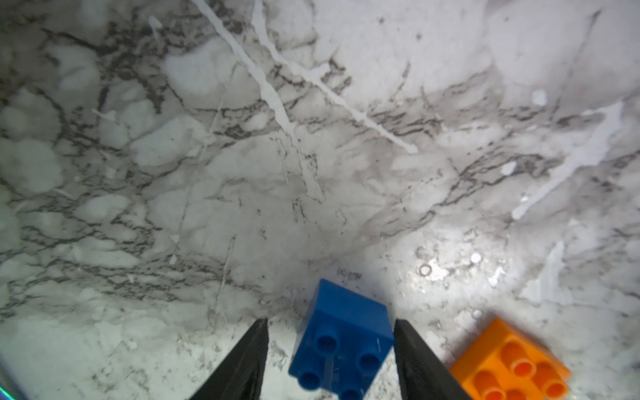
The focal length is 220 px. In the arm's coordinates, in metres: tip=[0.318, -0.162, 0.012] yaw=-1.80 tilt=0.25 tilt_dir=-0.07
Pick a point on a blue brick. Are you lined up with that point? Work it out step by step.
Blue brick: at (340, 341)
Where the gripper would land: (327, 330)
Gap right in the image ≈ 0.005 m
Gap up in the image ≈ 0.013 m (measured parallel to the ground, though from here the point appears below the landing spot)
Image right, in the arm's axes = (cos(yaw), sin(yaw)) = (cos(-1.80), sin(-1.80)) = (-0.227, -0.974)
Image up, in the arm's axes = (-sin(yaw), cos(yaw)) = (0.974, -0.227)
Move = gap right * image right + gap up * image up = 0.005 * (-0.227, -0.974) + 0.013 * (0.974, -0.227) = (0.012, -0.008) m
Goal = tip + move = (0.318, -0.162) + (0.012, -0.008) = (0.330, -0.170) m
Distance to move = sqrt(0.012^2 + (-0.008)^2) = 0.014 m
Lined up (within 0.02 m)? 0.014 < 0.02, so yes
